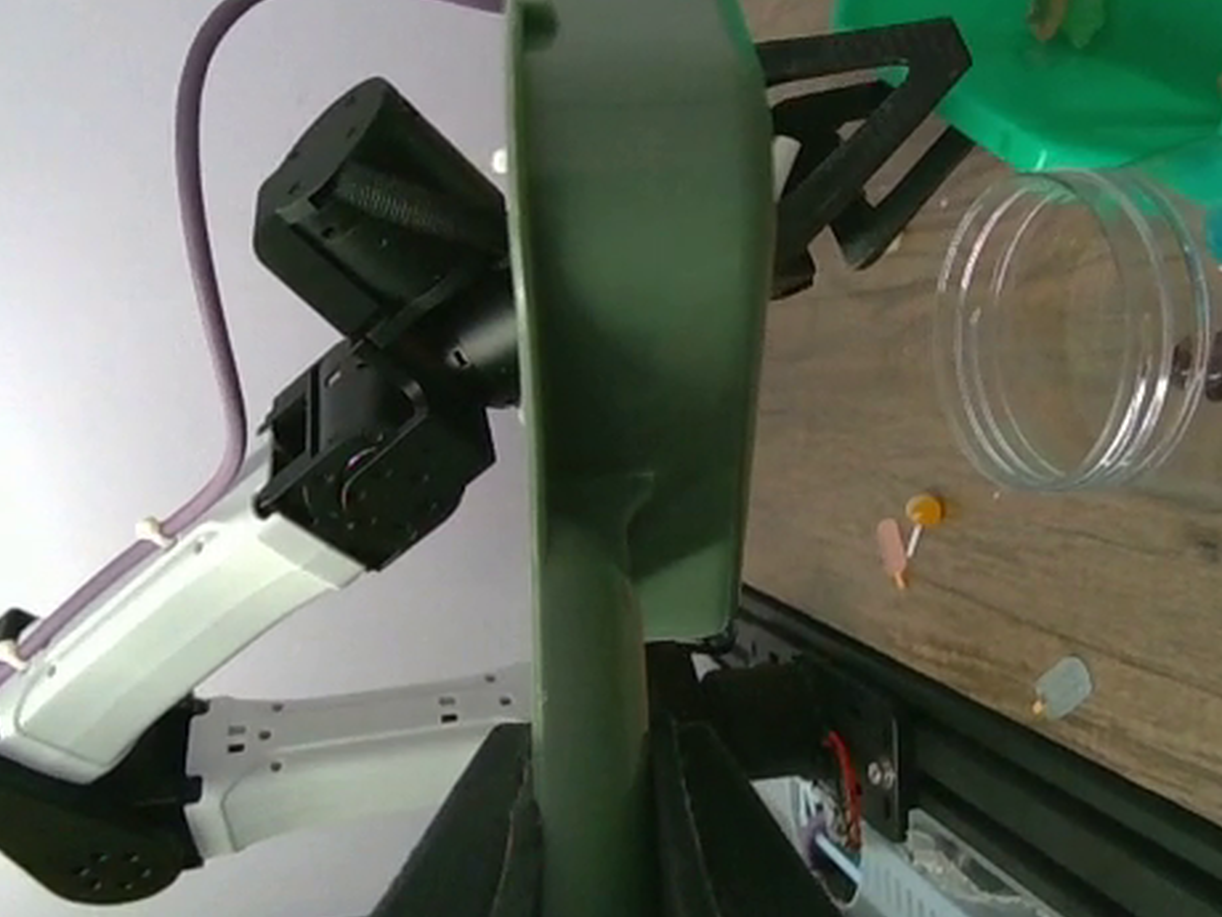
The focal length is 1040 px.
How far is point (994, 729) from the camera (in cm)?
43.2
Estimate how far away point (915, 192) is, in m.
0.35
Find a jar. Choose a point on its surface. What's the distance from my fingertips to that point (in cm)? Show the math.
Where the fingertips would meet: pixel (601, 781), depth ≈ 9.5 cm
Jar: pixel (1202, 325), depth ≈ 17.2 cm
Forward = object depth − fingertip depth = 17.2 − 9.5 = 7.7 cm
Right of the fingertips ≈ 10.2 cm
Down from the fingertips ≈ -4.8 cm
Total distance = √(forward² + right² + down²) = √(7.7² + 10.2² + (-4.8)²) = 13.7 cm
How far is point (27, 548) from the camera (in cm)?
78.8
